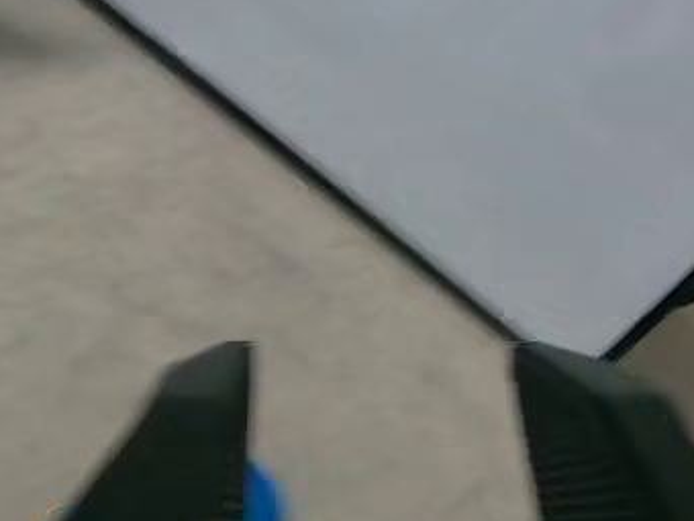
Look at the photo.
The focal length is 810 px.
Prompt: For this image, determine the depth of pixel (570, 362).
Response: 0.09 m

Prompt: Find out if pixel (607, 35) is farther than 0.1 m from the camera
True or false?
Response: True

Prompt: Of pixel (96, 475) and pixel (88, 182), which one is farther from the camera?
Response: Pixel (88, 182)

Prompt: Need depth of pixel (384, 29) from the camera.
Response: 0.22 m

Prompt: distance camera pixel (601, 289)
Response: 0.23 m

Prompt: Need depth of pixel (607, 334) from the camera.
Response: 0.23 m

